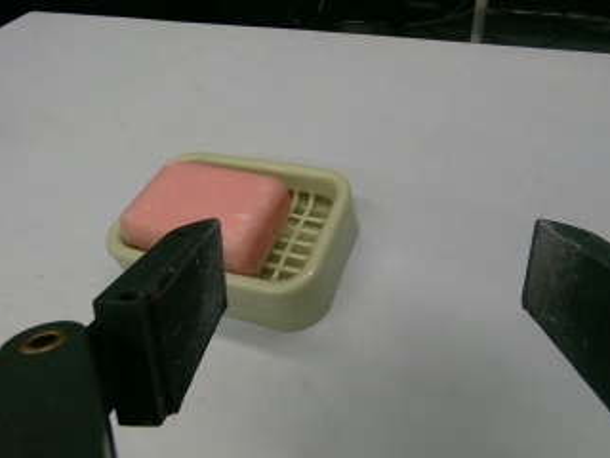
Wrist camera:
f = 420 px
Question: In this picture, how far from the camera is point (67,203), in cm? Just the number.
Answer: 30.7

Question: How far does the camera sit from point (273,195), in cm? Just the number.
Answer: 21.1

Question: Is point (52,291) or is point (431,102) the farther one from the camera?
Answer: point (431,102)

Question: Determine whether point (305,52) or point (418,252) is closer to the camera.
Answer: point (418,252)

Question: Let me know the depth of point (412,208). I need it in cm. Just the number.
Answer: 24.6

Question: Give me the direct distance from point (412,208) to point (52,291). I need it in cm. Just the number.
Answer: 21.8

